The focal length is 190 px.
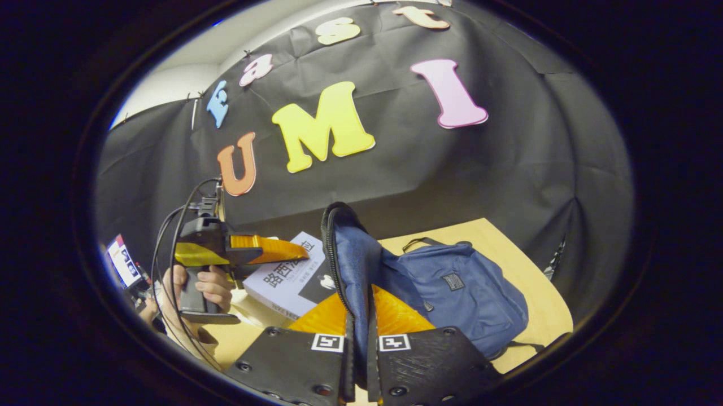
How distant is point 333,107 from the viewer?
530 mm

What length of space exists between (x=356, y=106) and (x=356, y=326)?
62.5cm

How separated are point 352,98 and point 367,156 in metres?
0.243

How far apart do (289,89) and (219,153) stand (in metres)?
0.547

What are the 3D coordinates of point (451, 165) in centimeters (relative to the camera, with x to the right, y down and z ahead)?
(26.9, -14.5, 48.8)

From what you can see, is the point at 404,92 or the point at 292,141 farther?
the point at 292,141

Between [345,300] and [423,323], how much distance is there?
0.170ft

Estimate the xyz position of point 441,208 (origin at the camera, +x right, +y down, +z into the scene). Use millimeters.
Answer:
(264, 5, 563)

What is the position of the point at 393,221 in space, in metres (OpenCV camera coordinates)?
(0.108, 0.055, 0.608)

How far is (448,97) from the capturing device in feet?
1.304

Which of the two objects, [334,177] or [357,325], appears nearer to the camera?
[357,325]

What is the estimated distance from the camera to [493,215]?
523 mm

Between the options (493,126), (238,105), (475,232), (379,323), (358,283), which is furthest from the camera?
(238,105)

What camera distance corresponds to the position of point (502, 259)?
34.3 centimetres

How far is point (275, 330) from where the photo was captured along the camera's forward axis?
0.202ft

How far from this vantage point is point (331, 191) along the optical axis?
617 millimetres

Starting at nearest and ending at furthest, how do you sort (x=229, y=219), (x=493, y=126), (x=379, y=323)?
(x=379, y=323) → (x=493, y=126) → (x=229, y=219)

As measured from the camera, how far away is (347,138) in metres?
0.553

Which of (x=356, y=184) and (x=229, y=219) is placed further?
(x=229, y=219)

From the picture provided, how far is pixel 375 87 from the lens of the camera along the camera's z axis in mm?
474

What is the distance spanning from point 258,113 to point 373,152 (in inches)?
22.50

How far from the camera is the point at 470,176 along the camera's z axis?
49.0 centimetres

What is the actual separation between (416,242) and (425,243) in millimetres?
34
